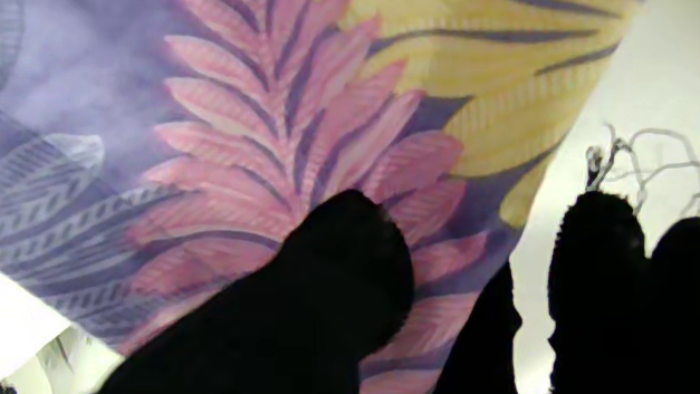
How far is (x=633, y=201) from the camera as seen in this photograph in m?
0.640

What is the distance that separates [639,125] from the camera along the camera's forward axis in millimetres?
630

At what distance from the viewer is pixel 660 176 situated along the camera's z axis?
621 millimetres

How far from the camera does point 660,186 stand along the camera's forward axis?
622 mm

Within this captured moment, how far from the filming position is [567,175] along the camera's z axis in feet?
2.230

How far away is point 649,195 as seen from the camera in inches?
24.71

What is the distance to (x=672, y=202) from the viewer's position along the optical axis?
611 mm
